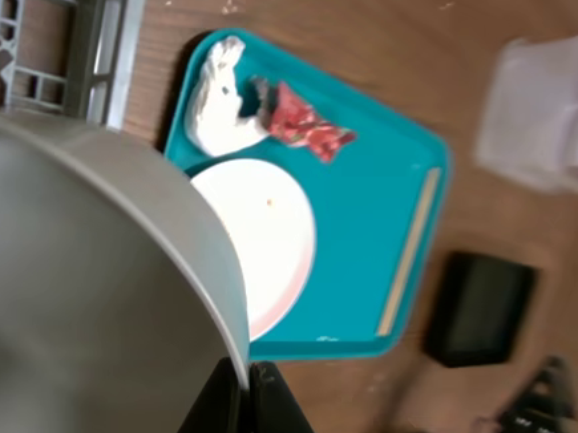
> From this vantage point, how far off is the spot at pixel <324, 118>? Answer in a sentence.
From where the picture was taken, the spot at pixel <324, 118> is about 0.463 metres away.
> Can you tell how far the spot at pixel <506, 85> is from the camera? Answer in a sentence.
Measured from the camera, the spot at pixel <506, 85> is 0.687 metres away.
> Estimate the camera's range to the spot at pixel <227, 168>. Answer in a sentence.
The distance from the camera to the spot at pixel <227, 168> is 0.380 metres.
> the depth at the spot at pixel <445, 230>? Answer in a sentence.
The distance between the lens and the spot at pixel <445, 230> is 0.669 metres.
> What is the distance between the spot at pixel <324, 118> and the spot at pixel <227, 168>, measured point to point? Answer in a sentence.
The vector from the spot at pixel <324, 118> to the spot at pixel <227, 168> has a length of 0.137 metres.
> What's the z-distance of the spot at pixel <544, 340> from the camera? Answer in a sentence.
The z-distance from the camera to the spot at pixel <544, 340> is 1.034 metres.
